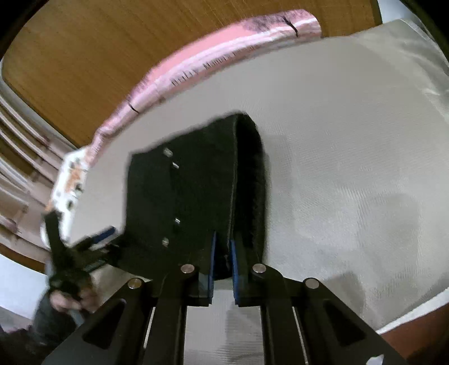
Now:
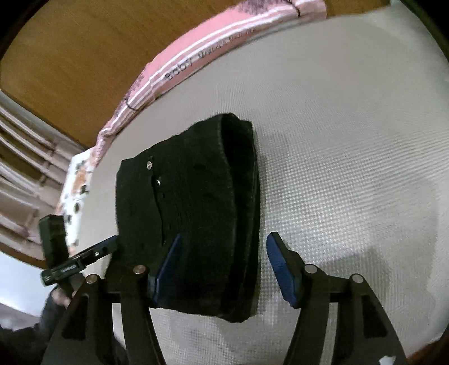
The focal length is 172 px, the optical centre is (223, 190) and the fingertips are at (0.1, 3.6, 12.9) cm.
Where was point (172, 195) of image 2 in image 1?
[188, 185]
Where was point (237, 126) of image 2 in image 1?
[249, 123]
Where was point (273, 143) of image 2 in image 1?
[277, 144]
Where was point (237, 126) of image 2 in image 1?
[250, 123]
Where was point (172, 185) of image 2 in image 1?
[188, 175]
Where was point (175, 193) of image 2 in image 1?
[191, 183]
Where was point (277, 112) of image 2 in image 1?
[280, 117]
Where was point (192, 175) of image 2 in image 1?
[208, 167]
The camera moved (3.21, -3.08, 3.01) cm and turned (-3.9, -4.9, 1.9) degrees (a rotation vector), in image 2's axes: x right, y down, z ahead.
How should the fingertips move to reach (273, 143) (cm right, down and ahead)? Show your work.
Match in image 1: (277, 144)
Lens distortion: too large to triangulate
Depth ~ 16.6 cm
Right of the camera ~ 5.0 cm
Down from the camera ~ -4.8 cm
Offset = (right, down, depth) - fingertips = (5.0, -4.8, 16.6) - (0.1, 3.6, 12.9) = (4.9, -8.4, 3.7) cm
Is that point where the fingertips would close? no
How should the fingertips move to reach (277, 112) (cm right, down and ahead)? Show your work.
Match in image 1: (280, 117)
Lens distortion: large, but it has little effect on this depth
Corrected for the turn = (280, 117) rotated by (3.9, 4.9, -1.9) degrees = (296, 98)
Parallax in x = 296 - 277 = 19 px
Pixels from centre = 296 - 223 = 73 px
Depth = (focal length * move right - pixels from centre * move ahead) / parallax = (172 * 3.21 - 73 * 3.01) / 19 = (552.12 - 219.73) / 19 = 332.39 / 19 = 17.5 cm
Right of the camera ~ 6.2 cm
Down from the camera ~ -8.9 cm
Offset = (right, down, depth) - fingertips = (6.2, -8.9, 17.5) - (0.1, 3.6, 12.9) = (6.1, -12.5, 4.6) cm
Is that point where the fingertips would close? no
